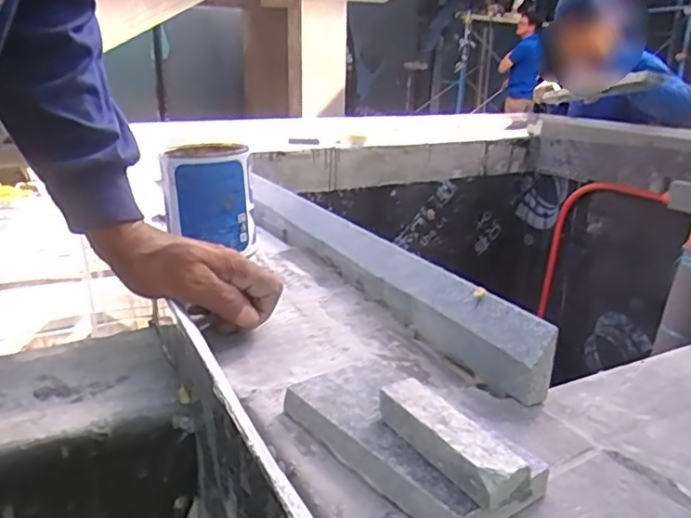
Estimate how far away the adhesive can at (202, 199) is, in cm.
66.5
